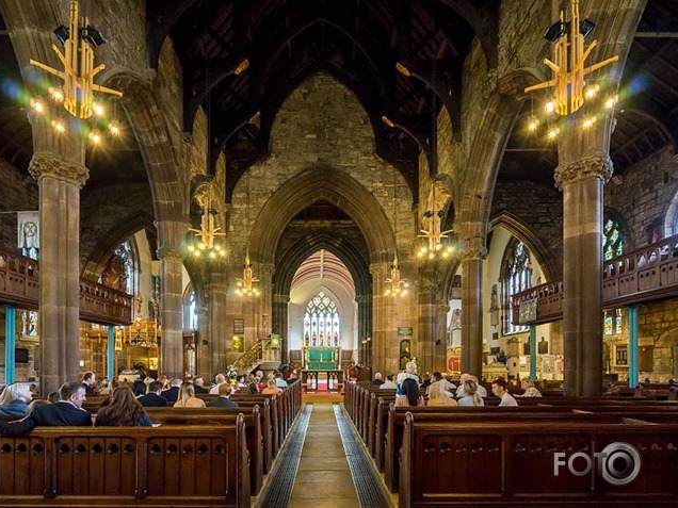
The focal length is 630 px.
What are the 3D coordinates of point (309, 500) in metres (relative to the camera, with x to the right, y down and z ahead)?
(-0.33, 2.74, 6.94)

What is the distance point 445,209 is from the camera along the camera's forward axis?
2229 centimetres

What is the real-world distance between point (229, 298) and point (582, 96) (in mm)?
20183

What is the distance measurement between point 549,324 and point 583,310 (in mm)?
16740

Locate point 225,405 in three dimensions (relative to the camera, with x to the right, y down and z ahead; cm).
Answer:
(-147, 196, 806)

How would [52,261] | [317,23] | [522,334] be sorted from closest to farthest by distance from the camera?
[52,261] → [317,23] → [522,334]

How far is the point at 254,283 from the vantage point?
84.3ft

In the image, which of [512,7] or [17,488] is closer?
[17,488]

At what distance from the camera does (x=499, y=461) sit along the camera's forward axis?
17.6ft

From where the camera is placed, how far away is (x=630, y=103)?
17.3 meters

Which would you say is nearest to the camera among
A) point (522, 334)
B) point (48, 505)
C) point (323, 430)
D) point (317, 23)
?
point (48, 505)

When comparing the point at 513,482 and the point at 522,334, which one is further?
the point at 522,334

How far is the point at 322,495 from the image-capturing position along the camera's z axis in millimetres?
7130

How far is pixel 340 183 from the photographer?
26.2m

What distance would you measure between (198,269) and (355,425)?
546 inches

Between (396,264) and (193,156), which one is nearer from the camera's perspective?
(193,156)

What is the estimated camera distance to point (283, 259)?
3438 centimetres

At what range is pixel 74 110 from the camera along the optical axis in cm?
702

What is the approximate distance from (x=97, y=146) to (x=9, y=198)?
10.3ft

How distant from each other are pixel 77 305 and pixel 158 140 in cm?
702

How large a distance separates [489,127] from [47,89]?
10022mm

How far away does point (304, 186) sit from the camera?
26.2 metres

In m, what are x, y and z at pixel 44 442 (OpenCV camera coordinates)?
(-2.42, 1.55, 5.09)
